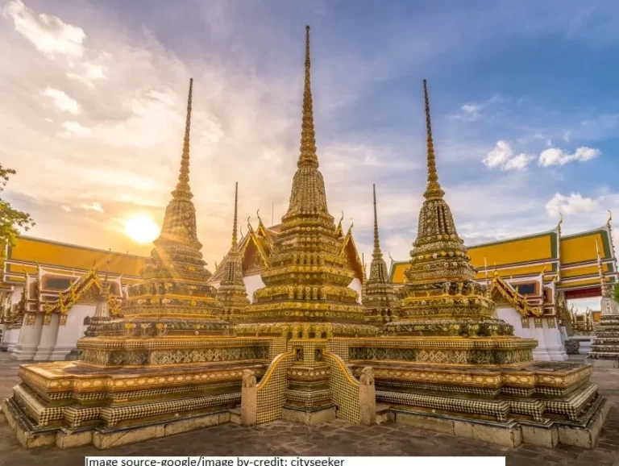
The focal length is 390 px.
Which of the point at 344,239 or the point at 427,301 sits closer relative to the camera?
the point at 427,301

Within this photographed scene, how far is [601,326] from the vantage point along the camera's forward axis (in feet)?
69.5

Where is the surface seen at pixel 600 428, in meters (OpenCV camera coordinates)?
(4.72, 3.18, 6.38)

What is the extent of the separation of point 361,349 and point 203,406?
3.53 m

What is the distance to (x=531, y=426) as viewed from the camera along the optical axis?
562 cm

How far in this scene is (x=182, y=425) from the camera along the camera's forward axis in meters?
6.09

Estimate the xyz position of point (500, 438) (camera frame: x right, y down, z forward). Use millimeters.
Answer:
(2705, 2923, 5574)

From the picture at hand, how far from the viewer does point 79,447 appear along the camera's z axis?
5238 mm

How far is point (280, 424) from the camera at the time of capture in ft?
21.3

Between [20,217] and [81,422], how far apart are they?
738 cm

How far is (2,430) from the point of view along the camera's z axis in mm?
6273

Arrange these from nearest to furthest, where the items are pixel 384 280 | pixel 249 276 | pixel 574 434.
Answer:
pixel 574 434, pixel 384 280, pixel 249 276

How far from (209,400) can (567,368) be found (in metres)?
6.18

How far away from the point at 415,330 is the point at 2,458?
6894mm

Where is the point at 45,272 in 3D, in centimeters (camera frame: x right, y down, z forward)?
(-1722, 260, 2562)

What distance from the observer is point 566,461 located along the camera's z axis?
15.9ft

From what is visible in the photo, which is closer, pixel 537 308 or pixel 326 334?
pixel 326 334

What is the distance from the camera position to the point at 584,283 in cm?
3002

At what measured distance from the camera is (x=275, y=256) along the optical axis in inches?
370

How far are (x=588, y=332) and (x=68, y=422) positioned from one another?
43541 mm

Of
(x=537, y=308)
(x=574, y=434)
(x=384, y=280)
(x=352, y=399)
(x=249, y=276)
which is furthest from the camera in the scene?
(x=249, y=276)

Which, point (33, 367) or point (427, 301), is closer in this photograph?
point (33, 367)

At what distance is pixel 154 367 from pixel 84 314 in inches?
879
